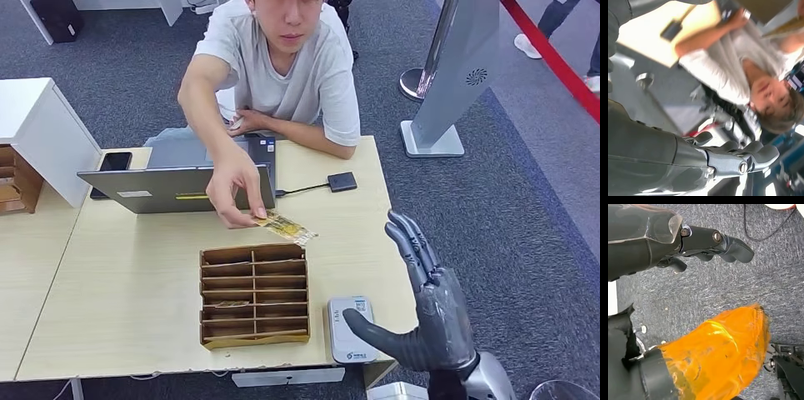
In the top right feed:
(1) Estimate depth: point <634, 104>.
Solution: 60.3 inches
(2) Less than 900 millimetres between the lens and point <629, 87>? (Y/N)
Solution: N
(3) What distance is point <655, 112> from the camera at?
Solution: 63.0 inches
